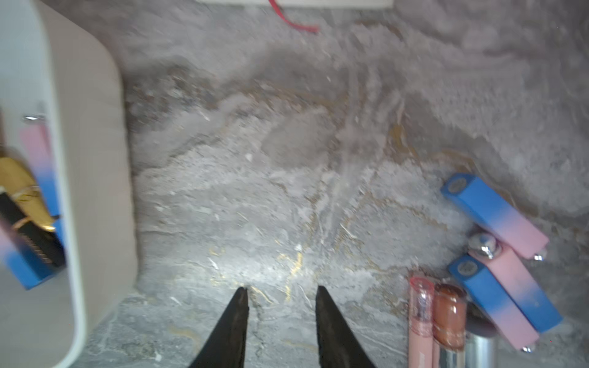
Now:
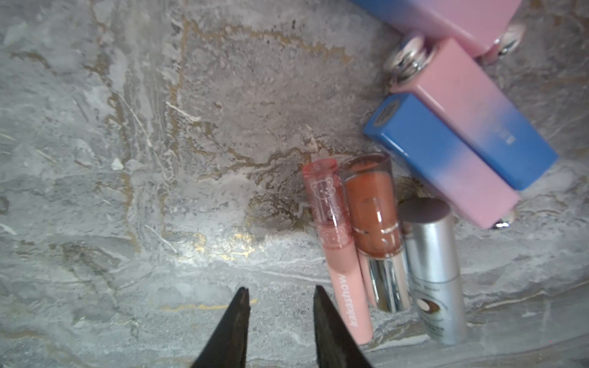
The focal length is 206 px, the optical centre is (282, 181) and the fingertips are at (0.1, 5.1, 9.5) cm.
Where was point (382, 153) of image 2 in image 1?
[460, 287]
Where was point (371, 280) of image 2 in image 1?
[439, 362]
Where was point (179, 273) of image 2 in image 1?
[307, 320]
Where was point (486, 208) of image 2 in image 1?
[519, 338]
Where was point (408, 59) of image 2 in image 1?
[486, 248]
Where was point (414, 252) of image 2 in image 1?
[470, 352]
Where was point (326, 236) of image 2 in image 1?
[416, 325]
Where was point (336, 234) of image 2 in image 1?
[424, 327]
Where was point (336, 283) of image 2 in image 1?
[415, 358]
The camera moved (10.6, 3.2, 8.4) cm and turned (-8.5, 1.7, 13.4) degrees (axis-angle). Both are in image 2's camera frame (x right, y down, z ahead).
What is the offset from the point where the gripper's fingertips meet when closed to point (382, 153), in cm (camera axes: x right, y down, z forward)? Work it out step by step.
Match in image 1: (460, 287)
Lens distortion: small
Corrected for the turn = (460, 287) rotated by (8.5, -1.7, -13.4) degrees = (456, 210)
Parallax in x = 456 - 382 = 74 px
Pixels from centre = 456 - 282 = 174 px
Depth = (focal length * move right - pixels from centre * move ahead) / parallax = (206 * 10.6 - 174 * 8.4) / 74 = (2183.6 - 1461.6) / 74 = 722 / 74 = 9.8 cm
Right of the camera = (x - centre x) * depth / focal length = (382 - 282) * 9.8 / 206 = 4.8 cm
Down from the camera = (y - centre y) * depth / focal length = (153 - 181) * 9.8 / 206 = -1.3 cm
Offset = (right, down, depth) - fingertips = (4.8, -1.3, 9.8) - (0.1, 5.1, 9.5) = (4.7, -6.4, 0.3) cm
Would the fingertips close on that exact spot? no
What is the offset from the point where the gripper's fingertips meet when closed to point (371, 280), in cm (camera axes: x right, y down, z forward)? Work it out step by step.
Match in image 1: (439, 362)
Lens distortion: small
Corrected for the turn = (439, 362) rotated by (8.5, -1.7, -13.4) degrees = (445, 277)
Parallax in x = 445 - 371 = 74 px
Pixels from centre = 445 - 282 = 163 px
Depth = (focal length * move right - pixels from centre * move ahead) / parallax = (206 * 10.6 - 163 * 8.4) / 74 = (2183.6 - 1369.2) / 74 = 814.4 / 74 = 11.0 cm
Right of the camera ~ 4.7 cm
Down from the camera ~ 4.9 cm
Offset = (right, down, depth) - fingertips = (4.7, 4.9, 11.0) - (0.1, 5.1, 9.5) = (4.6, -0.2, 1.5) cm
Would the fingertips close on that exact spot? maybe
